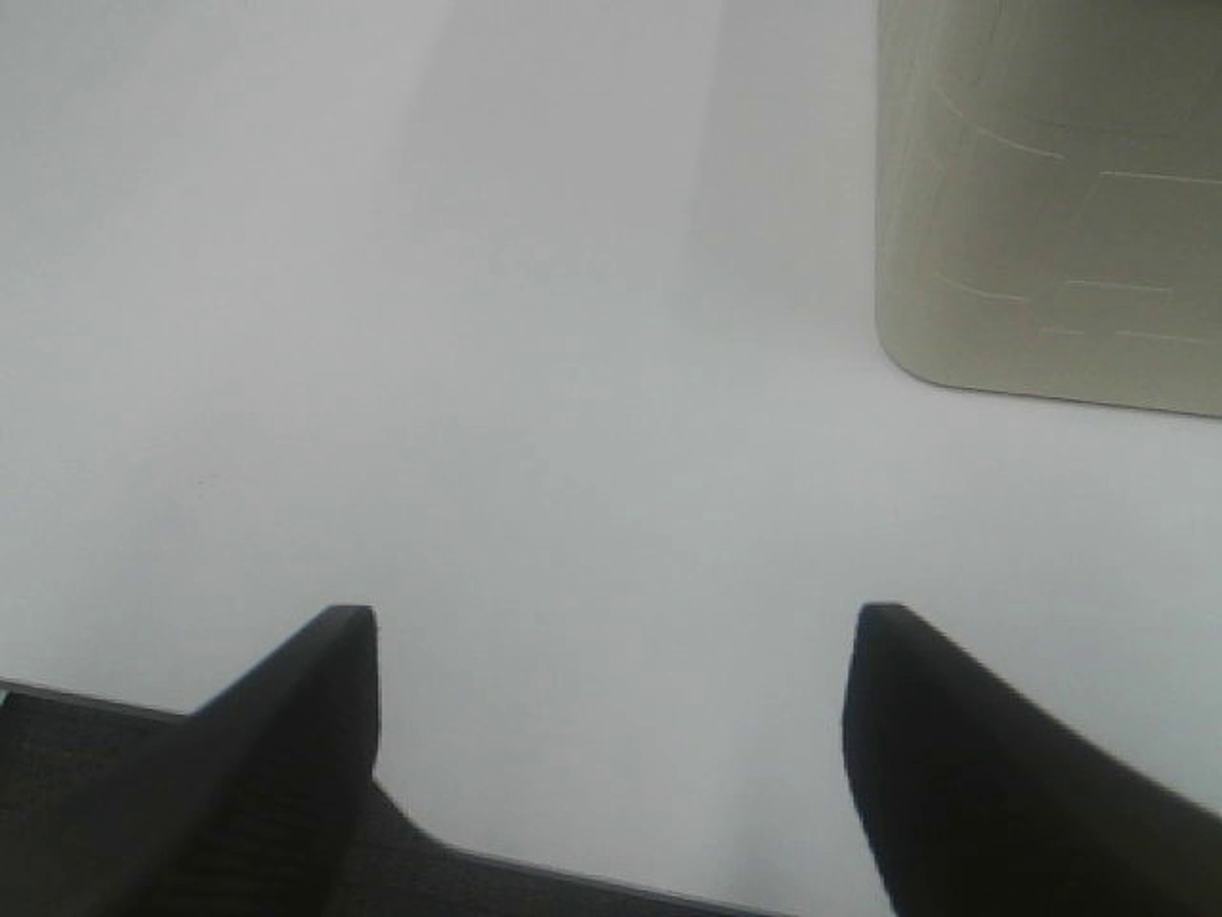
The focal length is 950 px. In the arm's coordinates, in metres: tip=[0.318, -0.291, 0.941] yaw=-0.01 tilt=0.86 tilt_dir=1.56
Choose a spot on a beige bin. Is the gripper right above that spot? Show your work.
Beige bin: at (1051, 191)
Spot straight below the gripper: (592, 838)
Error right in the picture ≈ 0.140 m
Error up in the picture ≈ 0.177 m
Picture right, in the arm's axes = (cos(yaw), sin(yaw)) = (cos(-0.01), sin(-0.01)) = (1.000, -0.010)
Picture up, in the arm's axes = (-sin(yaw), cos(yaw)) = (0.010, 1.000)
Move = error right · picture right + error up · picture up = 0.140 · (1.000, -0.010) + 0.177 · (0.010, 1.000) = (0.142, 0.176) m
Target = tip + move = (0.318, -0.291) + (0.142, 0.176) = (0.460, -0.115) m
Length of the move = √(0.142² + 0.176²) = 0.226 m
Lined up (within 0.02 m)? 0.226 ≥ 0.02, so no
